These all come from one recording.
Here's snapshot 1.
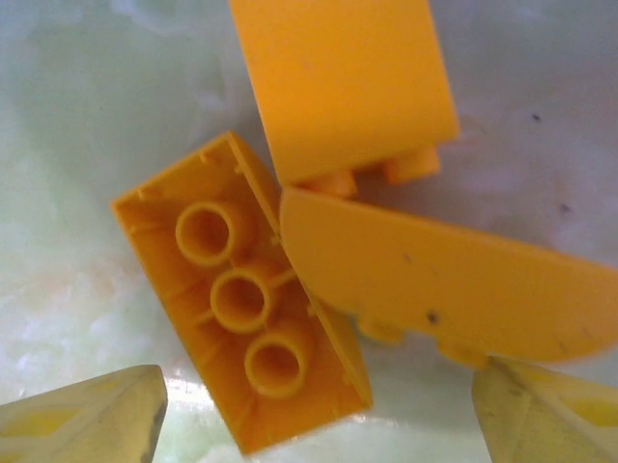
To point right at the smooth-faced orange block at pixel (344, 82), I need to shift 0.4 centimetres right and 6.8 centimetres up.
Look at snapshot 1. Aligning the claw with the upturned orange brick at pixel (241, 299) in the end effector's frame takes 1.8 centimetres left and 2.2 centimetres up.
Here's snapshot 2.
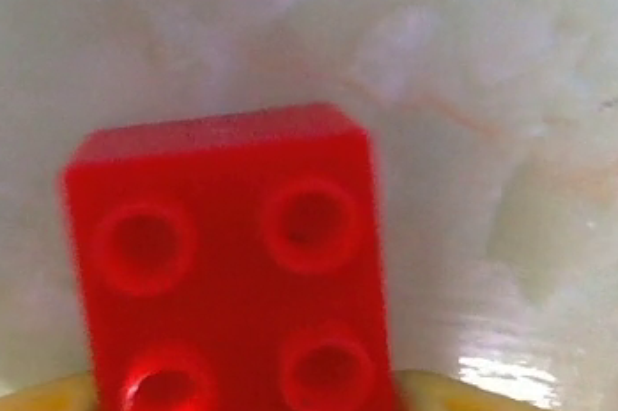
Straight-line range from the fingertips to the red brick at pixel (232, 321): 2.5 centimetres.
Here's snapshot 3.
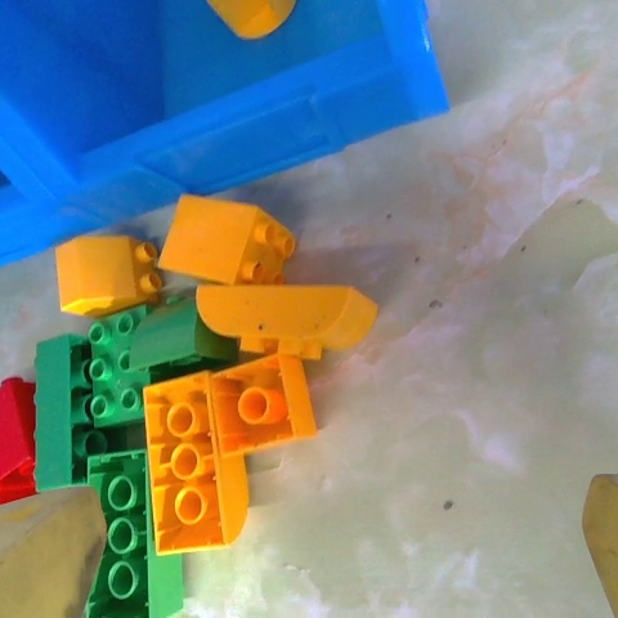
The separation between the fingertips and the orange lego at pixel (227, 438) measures 10.3 centimetres.
